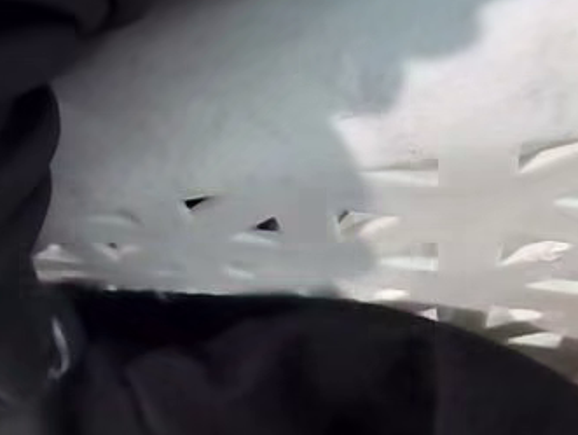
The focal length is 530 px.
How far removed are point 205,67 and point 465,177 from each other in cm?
3.7

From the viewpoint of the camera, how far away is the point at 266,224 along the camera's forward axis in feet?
0.29

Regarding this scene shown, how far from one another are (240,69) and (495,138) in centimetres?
3.1

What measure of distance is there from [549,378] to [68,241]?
0.09 meters

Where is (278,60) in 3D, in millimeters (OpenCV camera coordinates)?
(-2, -17, 64)

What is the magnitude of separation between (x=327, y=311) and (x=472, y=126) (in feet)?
0.17

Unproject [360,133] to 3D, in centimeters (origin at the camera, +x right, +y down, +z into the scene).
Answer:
(0.8, -1.0, 7.2)

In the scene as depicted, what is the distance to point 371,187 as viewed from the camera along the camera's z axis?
0.08m

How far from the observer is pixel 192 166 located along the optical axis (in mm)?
77

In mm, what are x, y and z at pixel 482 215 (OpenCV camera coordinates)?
(27, 0, 85)

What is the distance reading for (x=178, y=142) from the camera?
7.4cm

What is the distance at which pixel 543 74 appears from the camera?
0.211 ft

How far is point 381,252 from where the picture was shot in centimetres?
9.9

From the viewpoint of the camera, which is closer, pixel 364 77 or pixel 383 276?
pixel 364 77

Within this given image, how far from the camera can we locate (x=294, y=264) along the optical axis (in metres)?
0.10

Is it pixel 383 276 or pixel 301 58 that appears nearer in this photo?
pixel 301 58

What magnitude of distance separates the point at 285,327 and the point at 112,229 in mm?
40

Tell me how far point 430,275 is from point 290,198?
0.04m

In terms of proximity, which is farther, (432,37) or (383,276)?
(383,276)

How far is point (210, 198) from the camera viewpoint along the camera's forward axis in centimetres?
8.3

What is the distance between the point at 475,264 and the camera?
98 millimetres
